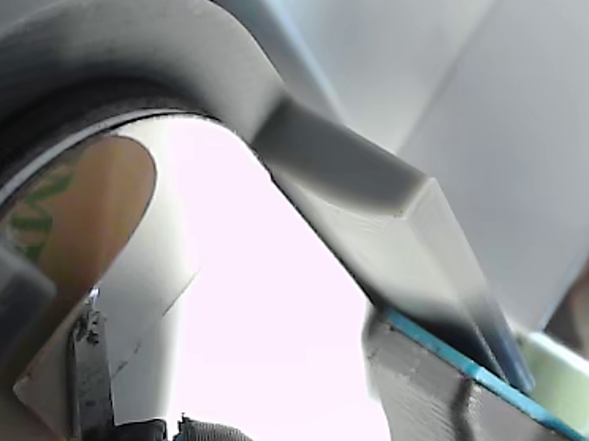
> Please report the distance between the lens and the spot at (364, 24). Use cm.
31.0 centimetres
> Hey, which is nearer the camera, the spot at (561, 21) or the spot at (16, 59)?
the spot at (16, 59)
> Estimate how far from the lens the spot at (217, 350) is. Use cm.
13.4 centimetres
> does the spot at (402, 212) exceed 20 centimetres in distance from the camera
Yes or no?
no
